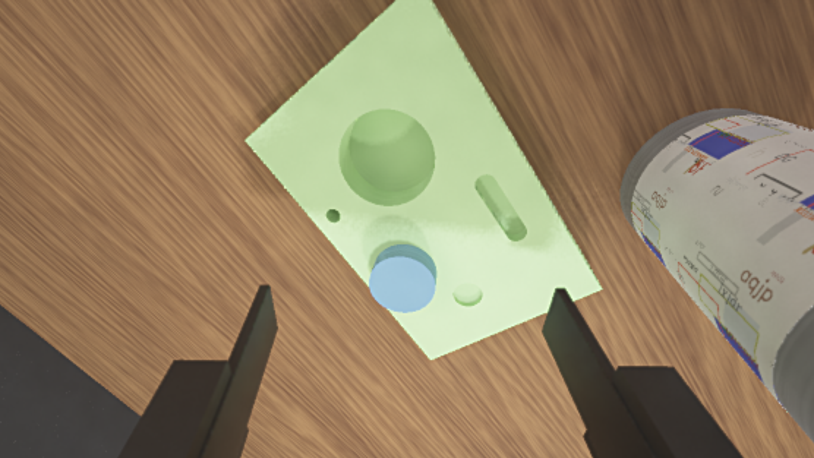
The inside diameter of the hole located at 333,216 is 0.7 centimeters.
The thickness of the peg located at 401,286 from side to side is 3.2 centimeters.
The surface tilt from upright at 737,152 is 0 deg.
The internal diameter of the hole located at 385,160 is 4.3 centimeters.
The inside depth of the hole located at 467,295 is 0.3 centimeters.
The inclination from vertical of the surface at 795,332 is 1 deg.
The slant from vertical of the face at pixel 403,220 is 90 deg.
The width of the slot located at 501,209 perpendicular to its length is 0.9 centimeters.
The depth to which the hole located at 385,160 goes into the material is 2.0 centimeters.
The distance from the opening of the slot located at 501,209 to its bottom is 0.7 centimeters.
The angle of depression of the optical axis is 64 deg.
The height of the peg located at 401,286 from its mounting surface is 1.3 centimeters.
